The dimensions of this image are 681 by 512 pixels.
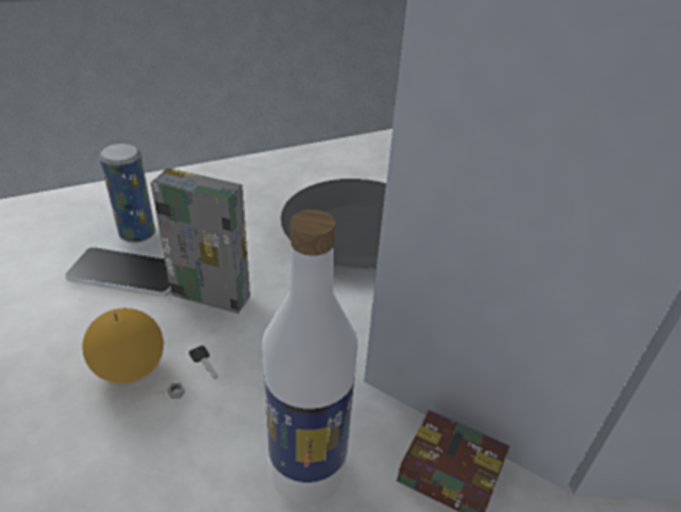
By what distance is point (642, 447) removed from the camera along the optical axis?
50.8 centimetres

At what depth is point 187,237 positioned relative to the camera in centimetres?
69.2

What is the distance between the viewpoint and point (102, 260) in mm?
804

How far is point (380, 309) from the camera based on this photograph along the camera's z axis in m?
0.59

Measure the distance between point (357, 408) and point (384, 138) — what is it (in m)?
0.66

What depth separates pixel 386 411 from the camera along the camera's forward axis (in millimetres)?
635

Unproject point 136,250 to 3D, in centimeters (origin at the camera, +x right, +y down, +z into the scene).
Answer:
(-29.2, -0.7, 83.9)

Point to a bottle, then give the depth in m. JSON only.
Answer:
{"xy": [309, 370], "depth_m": 0.428}

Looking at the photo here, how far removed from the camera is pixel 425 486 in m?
0.55

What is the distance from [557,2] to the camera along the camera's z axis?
36.1cm

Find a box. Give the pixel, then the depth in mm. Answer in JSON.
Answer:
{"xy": [452, 464], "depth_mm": 552}

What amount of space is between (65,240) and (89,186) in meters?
0.15

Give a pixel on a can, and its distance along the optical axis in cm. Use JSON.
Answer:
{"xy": [128, 192], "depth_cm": 79.6}

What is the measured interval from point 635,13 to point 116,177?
0.64 meters

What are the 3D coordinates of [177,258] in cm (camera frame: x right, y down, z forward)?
(-20.1, 0.4, 72.0)

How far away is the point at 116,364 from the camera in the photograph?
60.4cm
